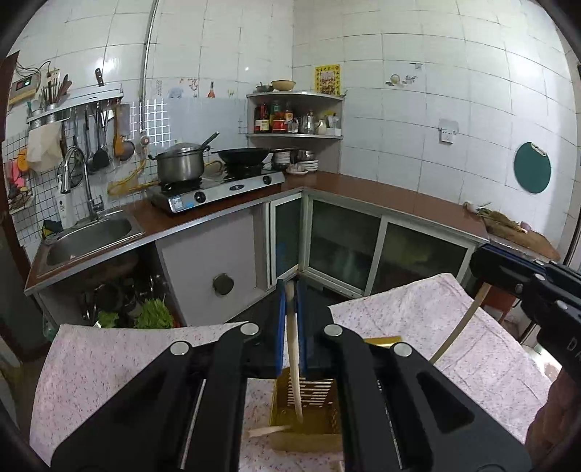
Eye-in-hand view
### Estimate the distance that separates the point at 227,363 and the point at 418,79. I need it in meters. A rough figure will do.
1.80 m

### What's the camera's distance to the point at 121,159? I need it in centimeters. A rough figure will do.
93 cm

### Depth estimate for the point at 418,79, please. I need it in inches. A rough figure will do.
44 in

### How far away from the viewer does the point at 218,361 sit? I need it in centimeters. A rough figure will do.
6 cm

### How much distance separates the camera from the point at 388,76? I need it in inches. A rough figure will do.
49 in

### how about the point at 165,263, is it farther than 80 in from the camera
no

